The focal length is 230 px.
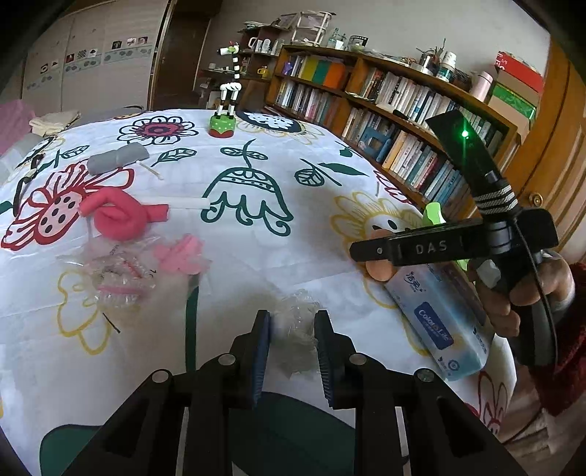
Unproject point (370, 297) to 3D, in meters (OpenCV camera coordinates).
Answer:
(0.069, 0.036, 0.198)

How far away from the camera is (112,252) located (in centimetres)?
13.9

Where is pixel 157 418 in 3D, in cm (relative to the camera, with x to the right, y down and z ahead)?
(-4.1, 4.7, 4.5)

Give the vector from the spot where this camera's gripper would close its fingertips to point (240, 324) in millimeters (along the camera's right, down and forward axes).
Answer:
(-37, 10, 14)

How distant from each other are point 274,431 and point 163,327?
0.309 ft

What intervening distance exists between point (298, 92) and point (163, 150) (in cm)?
144.6

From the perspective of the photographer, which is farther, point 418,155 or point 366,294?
point 418,155

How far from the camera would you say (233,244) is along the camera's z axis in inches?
7.39

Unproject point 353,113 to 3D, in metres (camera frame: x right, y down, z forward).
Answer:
(0.314, -0.771, 1.000)

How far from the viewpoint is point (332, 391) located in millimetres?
69

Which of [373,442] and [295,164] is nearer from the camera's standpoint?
[373,442]

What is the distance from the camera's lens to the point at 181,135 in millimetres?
292

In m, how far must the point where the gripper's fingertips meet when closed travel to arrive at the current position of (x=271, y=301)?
0.038

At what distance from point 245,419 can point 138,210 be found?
170 mm

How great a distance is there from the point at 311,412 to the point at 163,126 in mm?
457

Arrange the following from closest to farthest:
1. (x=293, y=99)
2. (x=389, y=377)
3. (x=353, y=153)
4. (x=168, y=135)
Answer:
(x=389, y=377) → (x=168, y=135) → (x=353, y=153) → (x=293, y=99)

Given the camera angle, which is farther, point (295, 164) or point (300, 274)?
point (295, 164)

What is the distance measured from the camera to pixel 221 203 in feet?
0.709

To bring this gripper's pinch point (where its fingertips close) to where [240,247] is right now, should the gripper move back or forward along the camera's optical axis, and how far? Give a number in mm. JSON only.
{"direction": "forward", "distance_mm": 57}

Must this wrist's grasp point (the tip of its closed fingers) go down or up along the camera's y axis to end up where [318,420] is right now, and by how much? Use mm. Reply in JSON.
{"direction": "down", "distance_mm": 68}

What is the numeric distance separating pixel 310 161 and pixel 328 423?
35.4 cm

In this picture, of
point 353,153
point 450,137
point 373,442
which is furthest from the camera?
point 353,153

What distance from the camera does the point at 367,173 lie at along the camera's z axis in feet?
1.336

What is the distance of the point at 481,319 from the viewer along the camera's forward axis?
0.153 metres

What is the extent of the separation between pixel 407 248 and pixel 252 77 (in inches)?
80.52

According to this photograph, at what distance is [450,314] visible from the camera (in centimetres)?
15.2

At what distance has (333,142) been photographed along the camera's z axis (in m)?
0.474
